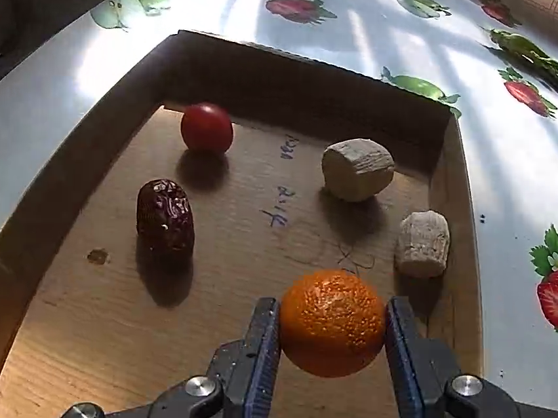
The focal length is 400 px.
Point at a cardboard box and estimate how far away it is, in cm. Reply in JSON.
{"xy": [27, 221], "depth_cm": 14.6}
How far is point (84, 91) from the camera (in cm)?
23.6
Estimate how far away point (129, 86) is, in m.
0.21
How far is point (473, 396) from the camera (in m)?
0.07
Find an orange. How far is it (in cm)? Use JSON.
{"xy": [334, 322], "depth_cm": 10.7}
